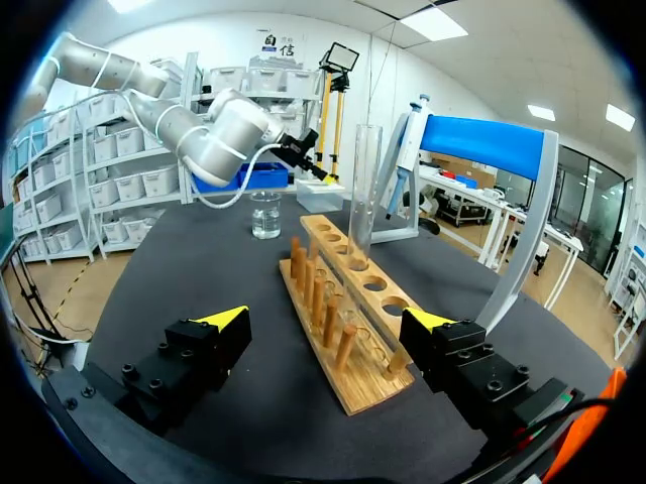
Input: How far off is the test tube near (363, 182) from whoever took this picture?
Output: ~16.8 centimeters
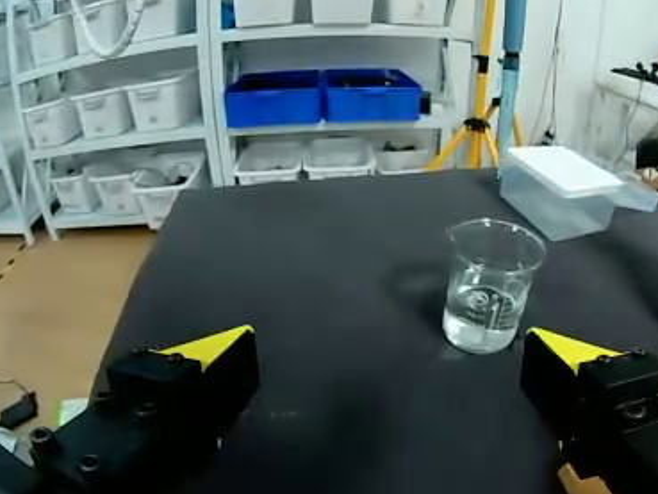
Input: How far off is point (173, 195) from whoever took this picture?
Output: ~156.4 centimeters
